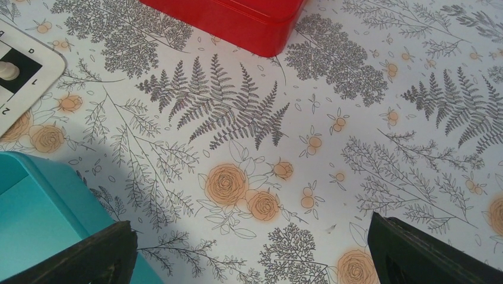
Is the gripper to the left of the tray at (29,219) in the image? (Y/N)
N.

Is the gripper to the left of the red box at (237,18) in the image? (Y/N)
N.

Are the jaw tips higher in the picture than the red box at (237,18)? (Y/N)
N.

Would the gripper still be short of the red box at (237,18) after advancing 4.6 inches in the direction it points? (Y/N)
Y.

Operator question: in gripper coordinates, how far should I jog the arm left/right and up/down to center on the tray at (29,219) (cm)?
19.8 centimetres left; 8.1 centimetres down.

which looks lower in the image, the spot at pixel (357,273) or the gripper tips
The spot at pixel (357,273).

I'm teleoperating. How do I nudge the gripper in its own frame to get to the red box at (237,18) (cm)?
2.2 centimetres left; 7.7 centimetres up; 19.6 centimetres forward.

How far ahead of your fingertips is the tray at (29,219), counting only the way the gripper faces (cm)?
9.3 centimetres.

